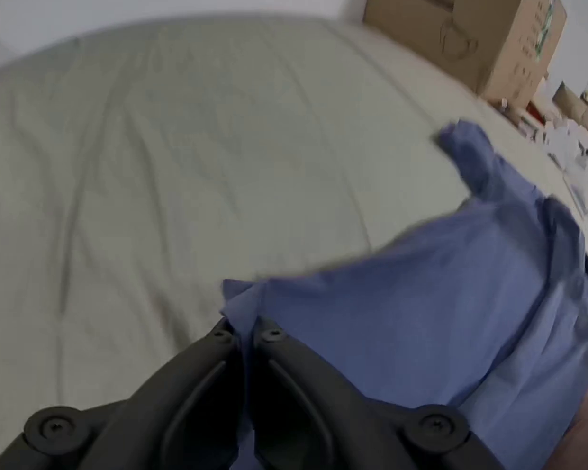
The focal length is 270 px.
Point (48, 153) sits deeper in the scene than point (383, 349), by 36 millimetres.
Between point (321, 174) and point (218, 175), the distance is 106 millimetres.
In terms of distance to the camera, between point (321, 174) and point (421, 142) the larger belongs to point (421, 142).
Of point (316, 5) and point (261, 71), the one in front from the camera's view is point (261, 71).
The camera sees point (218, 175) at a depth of 248 millimetres.
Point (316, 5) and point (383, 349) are 1081 millimetres apart.
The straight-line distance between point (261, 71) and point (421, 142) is 282 millimetres.
